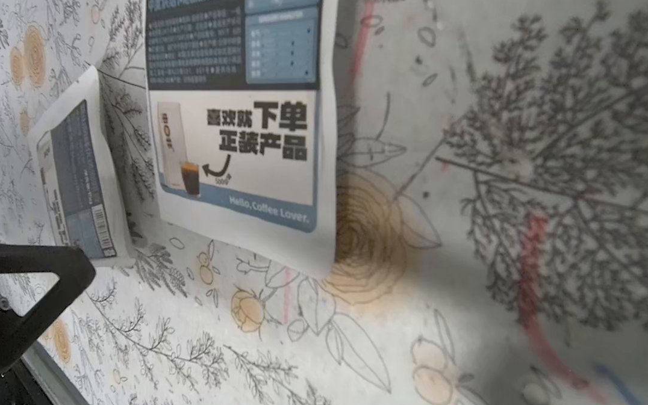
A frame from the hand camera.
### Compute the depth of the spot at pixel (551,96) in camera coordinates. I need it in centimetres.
Approx. 9.5 cm.

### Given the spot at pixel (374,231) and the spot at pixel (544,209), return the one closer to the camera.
The spot at pixel (544,209).

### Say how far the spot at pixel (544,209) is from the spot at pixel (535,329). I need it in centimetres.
Approx. 2.6 cm.

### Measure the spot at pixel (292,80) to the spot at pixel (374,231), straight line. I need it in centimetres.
Approx. 4.8 cm.

